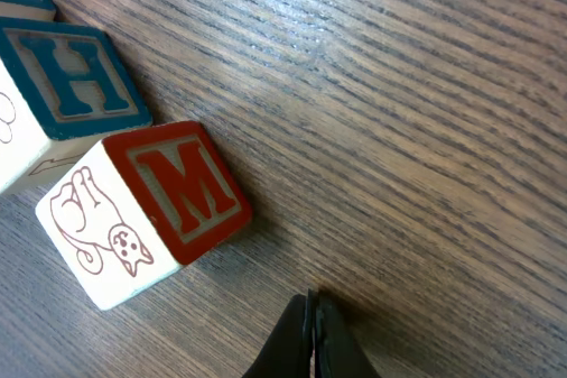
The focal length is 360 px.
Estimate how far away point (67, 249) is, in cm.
8.0
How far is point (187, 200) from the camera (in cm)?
7.9
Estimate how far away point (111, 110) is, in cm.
8.9
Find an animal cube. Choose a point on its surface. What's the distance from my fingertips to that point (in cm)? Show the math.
Where the fingertips would meet: at (313, 311), depth: about 9.5 cm
Animal cube: at (143, 206), depth: about 7.0 cm
Forward = object depth - fingertip depth = 7.0 - 9.5 = -2.5 cm
Right of the fingertips: about -3.2 cm
Down from the fingertips: about -2.9 cm
Distance = sqrt(forward^2 + right^2 + down^2) = sqrt((-2.5)^2 + (-3.2)^2 + (-2.9)^2) = 5.0 cm
